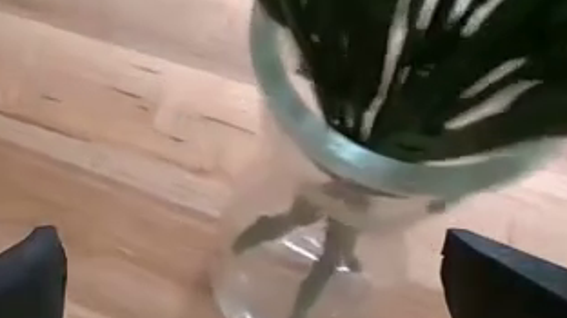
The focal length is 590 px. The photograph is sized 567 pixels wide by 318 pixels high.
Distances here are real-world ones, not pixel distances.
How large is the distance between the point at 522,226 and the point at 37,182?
186 mm

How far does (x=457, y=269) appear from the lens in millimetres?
106

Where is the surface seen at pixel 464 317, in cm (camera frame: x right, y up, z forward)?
(3.0, -2.7, 10.4)

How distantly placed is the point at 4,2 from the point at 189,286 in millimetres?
156

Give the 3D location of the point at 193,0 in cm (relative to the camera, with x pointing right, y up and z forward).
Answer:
(-4.1, 7.2, 26.4)

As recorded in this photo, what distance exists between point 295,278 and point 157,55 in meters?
0.11

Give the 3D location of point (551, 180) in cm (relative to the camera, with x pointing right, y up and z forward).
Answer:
(10.3, -0.8, 24.4)

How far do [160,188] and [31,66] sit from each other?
8.1cm

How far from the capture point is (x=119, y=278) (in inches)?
8.21

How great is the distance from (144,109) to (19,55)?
2.46 inches

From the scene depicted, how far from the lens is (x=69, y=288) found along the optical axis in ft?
0.67

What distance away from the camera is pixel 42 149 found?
0.23 m

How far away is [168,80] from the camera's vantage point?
0.806 ft

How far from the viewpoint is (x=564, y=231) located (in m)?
0.24

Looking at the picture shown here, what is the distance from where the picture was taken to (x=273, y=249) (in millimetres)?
220

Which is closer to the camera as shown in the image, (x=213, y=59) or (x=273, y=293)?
(x=273, y=293)

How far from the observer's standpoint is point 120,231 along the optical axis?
0.708 feet

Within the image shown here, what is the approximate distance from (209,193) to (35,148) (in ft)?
0.24

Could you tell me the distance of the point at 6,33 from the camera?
0.810 ft

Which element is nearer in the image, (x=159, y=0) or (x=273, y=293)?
(x=273, y=293)
